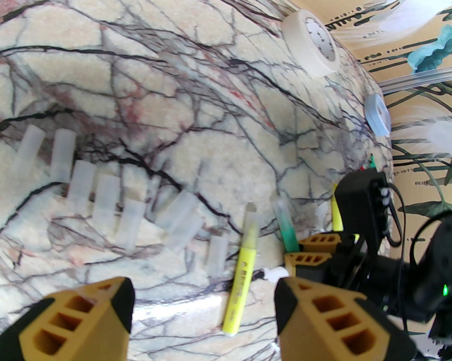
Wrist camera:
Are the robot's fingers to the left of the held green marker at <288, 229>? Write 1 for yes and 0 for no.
1
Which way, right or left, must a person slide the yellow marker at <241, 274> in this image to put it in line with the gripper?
Left.
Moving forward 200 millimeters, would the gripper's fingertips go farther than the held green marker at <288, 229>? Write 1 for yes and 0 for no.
1
